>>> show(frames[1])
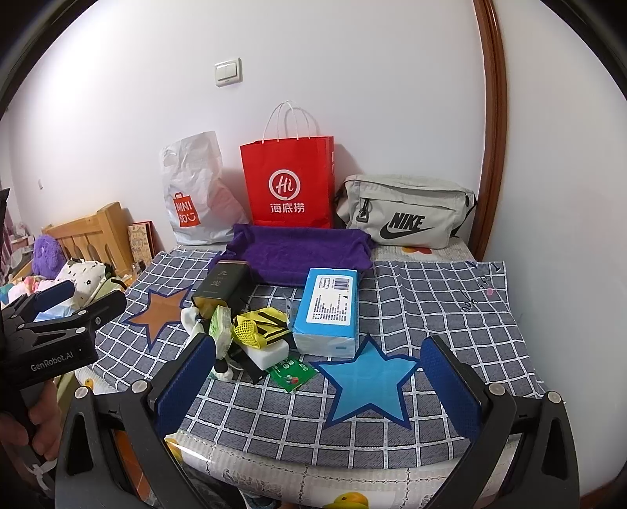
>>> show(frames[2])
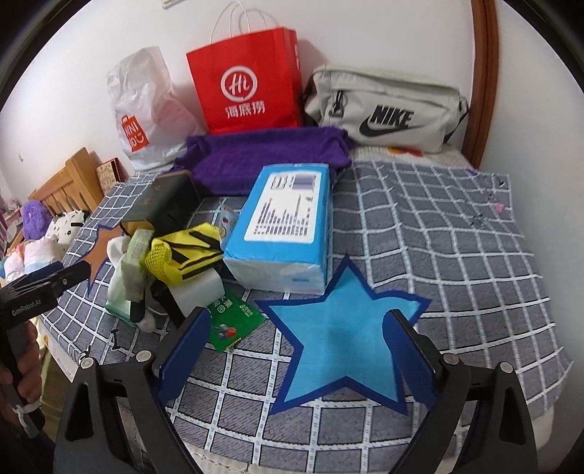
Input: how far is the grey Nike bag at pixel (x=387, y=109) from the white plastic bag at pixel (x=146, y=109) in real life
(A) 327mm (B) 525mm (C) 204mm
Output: (B) 525mm
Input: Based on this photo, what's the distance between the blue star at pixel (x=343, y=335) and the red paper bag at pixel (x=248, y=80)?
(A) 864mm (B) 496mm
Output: (B) 496mm
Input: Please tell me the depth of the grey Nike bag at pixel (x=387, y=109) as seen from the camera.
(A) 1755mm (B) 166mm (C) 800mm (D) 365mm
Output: (D) 365mm
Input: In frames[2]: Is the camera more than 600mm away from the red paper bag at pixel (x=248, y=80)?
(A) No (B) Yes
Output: (A) No
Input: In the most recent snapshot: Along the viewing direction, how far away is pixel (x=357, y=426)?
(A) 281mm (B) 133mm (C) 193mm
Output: (B) 133mm
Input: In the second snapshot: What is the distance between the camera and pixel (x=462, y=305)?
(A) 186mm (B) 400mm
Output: (A) 186mm
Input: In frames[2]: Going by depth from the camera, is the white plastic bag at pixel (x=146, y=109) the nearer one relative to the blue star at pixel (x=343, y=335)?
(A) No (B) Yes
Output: (A) No
